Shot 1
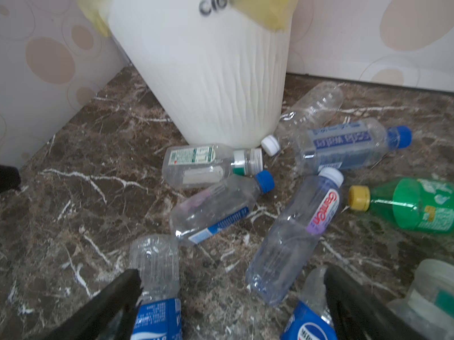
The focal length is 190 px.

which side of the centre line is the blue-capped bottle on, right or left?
right

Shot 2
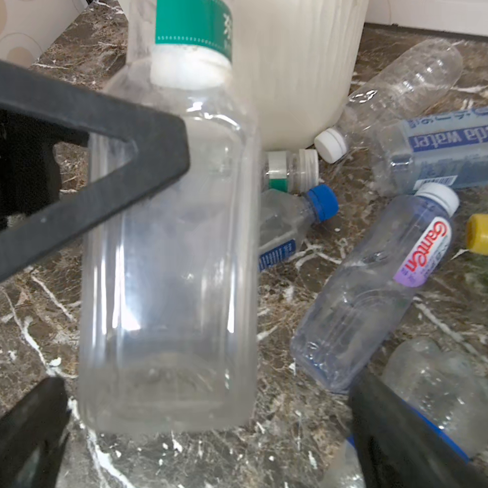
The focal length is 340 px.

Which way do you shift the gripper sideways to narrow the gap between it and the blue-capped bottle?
right

